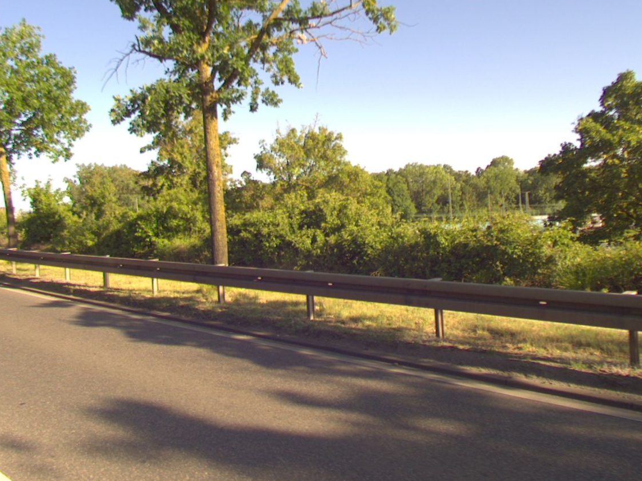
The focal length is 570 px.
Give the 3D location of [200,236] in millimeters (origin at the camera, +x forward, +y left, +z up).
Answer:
(18153, 3870, 126)

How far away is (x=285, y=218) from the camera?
14.6 m

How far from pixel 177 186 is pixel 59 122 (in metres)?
4.36

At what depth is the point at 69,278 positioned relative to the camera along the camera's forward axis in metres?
13.4

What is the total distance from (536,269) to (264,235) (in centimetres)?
752

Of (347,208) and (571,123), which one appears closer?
(347,208)

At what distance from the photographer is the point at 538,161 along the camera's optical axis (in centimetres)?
1558

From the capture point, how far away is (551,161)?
15712mm

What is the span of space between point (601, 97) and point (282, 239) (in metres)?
9.13

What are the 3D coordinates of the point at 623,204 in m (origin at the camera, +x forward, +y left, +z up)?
(14.55, -7.67, 0.90)

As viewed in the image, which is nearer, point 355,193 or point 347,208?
point 347,208

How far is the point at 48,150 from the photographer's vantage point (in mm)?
18795

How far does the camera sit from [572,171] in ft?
47.2

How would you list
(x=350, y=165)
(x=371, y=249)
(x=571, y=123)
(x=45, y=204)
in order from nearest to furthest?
(x=371, y=249) < (x=571, y=123) < (x=350, y=165) < (x=45, y=204)

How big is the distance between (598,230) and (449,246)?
7.75 metres

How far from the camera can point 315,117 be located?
17401 millimetres

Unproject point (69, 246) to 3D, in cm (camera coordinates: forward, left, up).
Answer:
(2316, 1030, -24)

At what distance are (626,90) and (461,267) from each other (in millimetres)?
7732

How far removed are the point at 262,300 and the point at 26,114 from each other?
12.1 meters

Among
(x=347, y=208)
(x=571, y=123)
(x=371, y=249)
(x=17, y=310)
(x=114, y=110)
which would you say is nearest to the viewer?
(x=114, y=110)

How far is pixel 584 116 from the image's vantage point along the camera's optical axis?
49.1 ft

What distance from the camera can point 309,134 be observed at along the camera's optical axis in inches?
693
